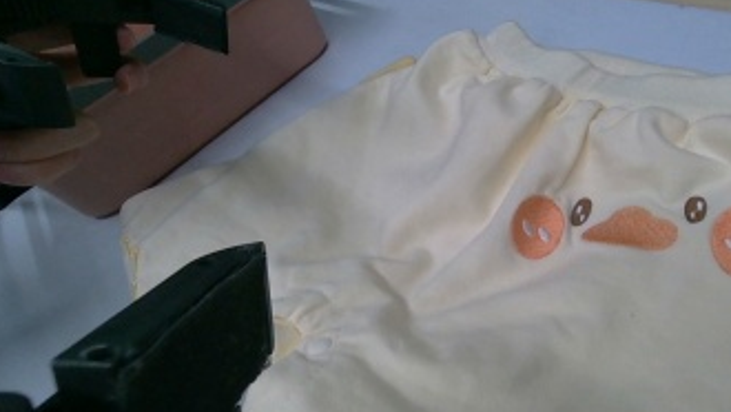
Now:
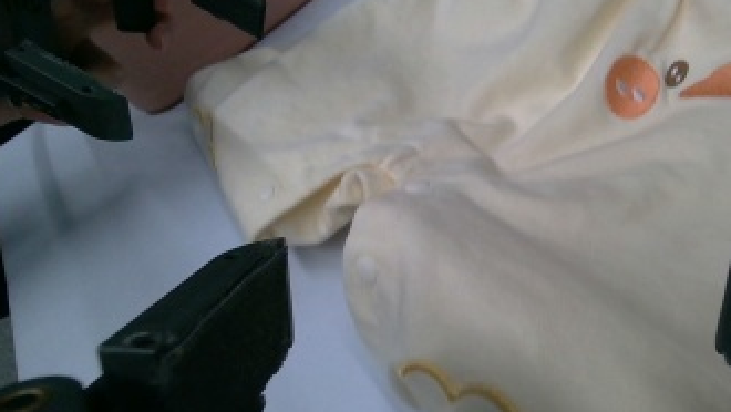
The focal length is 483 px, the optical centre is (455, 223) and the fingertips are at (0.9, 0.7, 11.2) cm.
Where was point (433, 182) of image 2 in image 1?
[334, 341]
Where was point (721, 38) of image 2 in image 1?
[618, 182]
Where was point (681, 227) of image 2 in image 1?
[564, 395]
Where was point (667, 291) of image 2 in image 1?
out of view
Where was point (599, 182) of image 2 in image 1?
[496, 337]
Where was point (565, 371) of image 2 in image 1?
out of view
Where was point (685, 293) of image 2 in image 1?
out of view
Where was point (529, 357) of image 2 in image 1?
out of view
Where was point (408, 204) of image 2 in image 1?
[300, 379]
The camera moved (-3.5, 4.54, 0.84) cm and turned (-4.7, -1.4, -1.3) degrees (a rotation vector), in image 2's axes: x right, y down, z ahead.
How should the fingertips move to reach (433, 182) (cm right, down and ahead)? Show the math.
In image 1: (334, 341)
Lens distortion: small
With the camera's turn undone = (334, 341) rotated by (4.7, 1.4, 1.3) degrees = (346, 297)
Disparity in y = 297 - 182 = 115 px
Pixels from centre = 297 - 223 = 74 px
Depth = (focal length * move down - pixels from centre * move ahead) / disparity = (483 * 4.54 - 74 * 0.84) / 115 = (2192.82 - 62.16) / 115 = 2130.66 / 115 = 18.5 cm
Right of the camera = (x - centre x) * depth / focal length = (433 - 455) * 18.5 / 483 = -0.8 cm
Down from the camera = (y - centre y) * depth / focal length = (182 - 223) * 18.5 / 483 = -1.6 cm
Offset = (right, down, depth) - fingertips = (-0.8, -1.6, 18.5) - (0.9, 0.7, 11.2) = (-1.7, -2.3, 7.3) cm
Between the fingers? no
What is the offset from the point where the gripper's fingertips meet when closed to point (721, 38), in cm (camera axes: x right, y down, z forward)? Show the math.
In image 1: (618, 182)
Lens distortion: small
With the camera's turn undone = (618, 182) rotated by (4.7, 1.4, 1.3) degrees = (634, 145)
Disparity in y = 145 - 38 = 107 px
Pixels from centre = 145 - 223 = -78 px
Depth = (focal length * move down - pixels from centre * move ahead) / disparity = (483 * 4.54 - (-78) * 0.84) / 107 = (2192.82 - (-65.52)) / 107 = 2258.34 / 107 = 21.1 cm
Right of the camera = (x - centre x) * depth / focal length = (721 - 455) * 21.1 / 483 = 11.6 cm
Down from the camera = (y - centre y) * depth / focal length = (38 - 223) * 21.1 / 483 = -8.1 cm
Offset = (right, down, depth) - fingertips = (11.6, -8.1, 21.1) - (0.9, 0.7, 11.2) = (10.7, -8.8, 9.9) cm
Between the fingers? no
